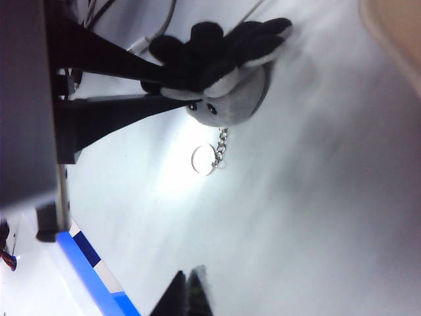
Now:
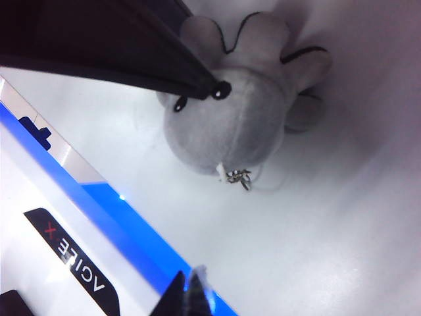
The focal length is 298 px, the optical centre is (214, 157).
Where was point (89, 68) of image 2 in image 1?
moved
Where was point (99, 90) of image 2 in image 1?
[140, 232]
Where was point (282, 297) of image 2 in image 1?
out of view
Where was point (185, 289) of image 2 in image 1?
on the gripper
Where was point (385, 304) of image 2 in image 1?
out of view
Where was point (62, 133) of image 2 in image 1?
[107, 267]
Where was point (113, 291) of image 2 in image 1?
out of view
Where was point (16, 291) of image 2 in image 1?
out of view
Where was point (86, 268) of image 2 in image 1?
out of view
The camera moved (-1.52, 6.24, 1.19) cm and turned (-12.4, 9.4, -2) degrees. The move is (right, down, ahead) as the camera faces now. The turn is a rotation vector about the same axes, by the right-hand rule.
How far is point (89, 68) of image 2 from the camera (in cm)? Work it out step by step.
In image 1: it moved, so can't triangulate
Depth: about 11.6 cm
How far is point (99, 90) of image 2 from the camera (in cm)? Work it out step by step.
In image 1: (140, 232)
Lens distortion: small
Without the rotation = (140, 232) rotated by (12.4, -9.4, 2) degrees = (87, 165)
Disparity in y = 165 - 90 = 75 px
Pixels from centre = 165 - 157 = 8 px
Depth = (focal length * move down - pixels from centre * move ahead) / disparity = (298 * 6.24 - 8 * 1.19) / 75 = (1859.52 - 9.52) / 75 = 1850 / 75 = 24.7 cm
